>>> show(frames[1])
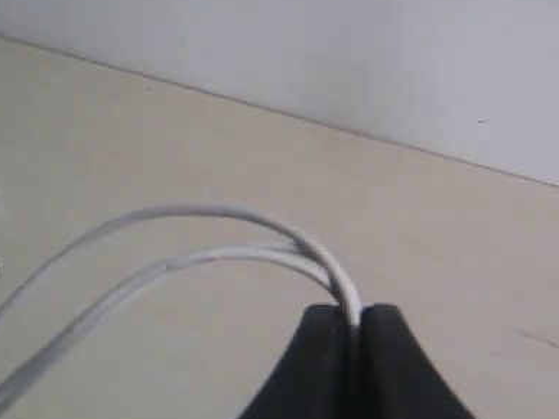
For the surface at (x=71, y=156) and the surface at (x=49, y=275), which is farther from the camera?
The surface at (x=71, y=156)
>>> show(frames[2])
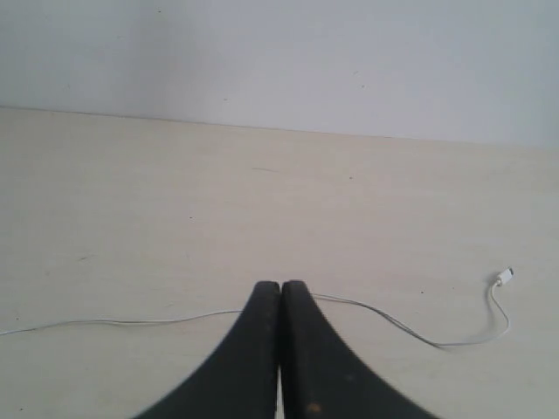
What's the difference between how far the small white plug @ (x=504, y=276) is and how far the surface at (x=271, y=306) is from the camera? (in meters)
~0.332 meters
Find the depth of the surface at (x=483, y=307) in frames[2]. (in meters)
~0.395 meters
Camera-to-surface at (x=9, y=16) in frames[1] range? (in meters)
~0.652 meters
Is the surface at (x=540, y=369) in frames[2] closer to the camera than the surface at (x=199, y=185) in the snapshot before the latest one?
Yes
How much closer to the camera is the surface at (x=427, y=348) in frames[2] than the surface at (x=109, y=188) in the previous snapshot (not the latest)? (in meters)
0.202 meters
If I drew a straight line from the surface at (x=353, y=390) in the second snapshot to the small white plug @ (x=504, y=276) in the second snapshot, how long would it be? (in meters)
~0.425 meters
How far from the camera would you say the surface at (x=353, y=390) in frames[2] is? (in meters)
~0.068 meters
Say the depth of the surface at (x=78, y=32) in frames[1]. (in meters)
~0.634 meters
